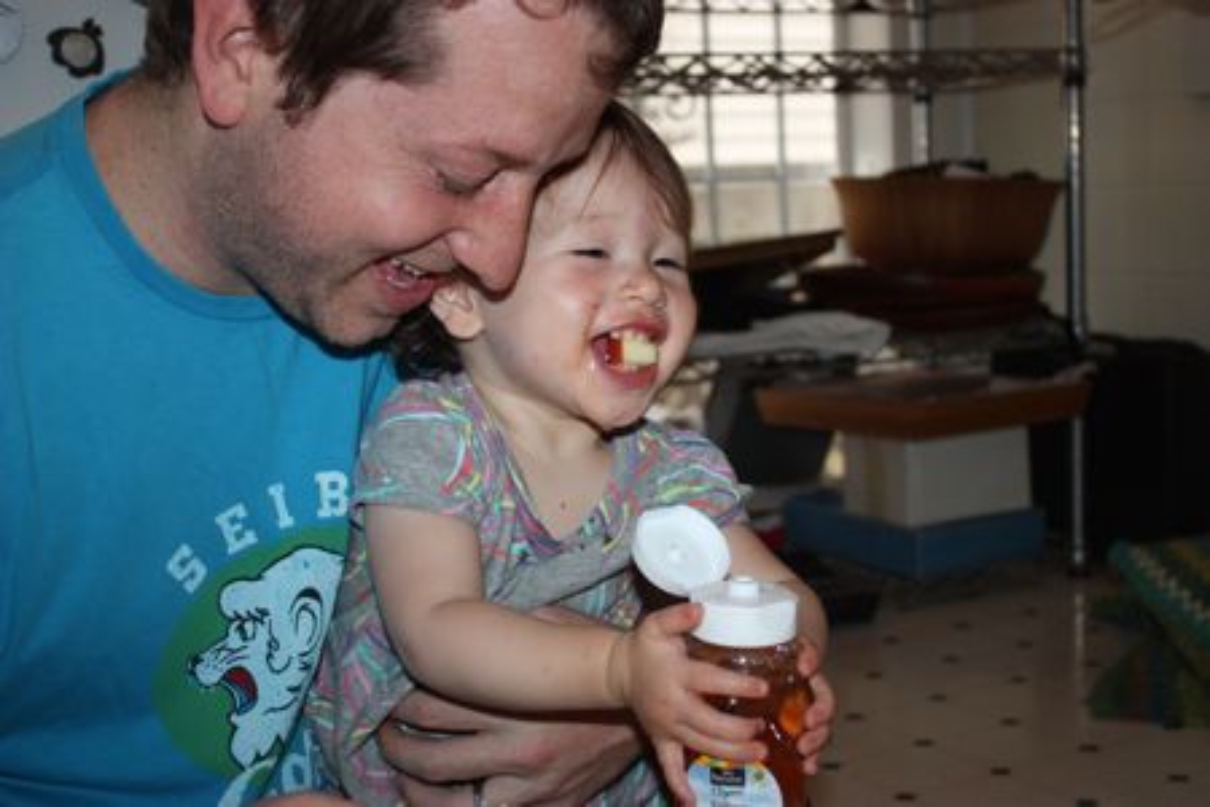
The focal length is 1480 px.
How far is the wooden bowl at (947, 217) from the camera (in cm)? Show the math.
Edges: (833, 188), (1063, 188)
Physical size: about 38.5 cm
Apparent size = 1063 - 833 = 230 px
Distance from the camera = focal length * physical size / apparent size = 1480 * 38.5 / 230 = 247.7 cm
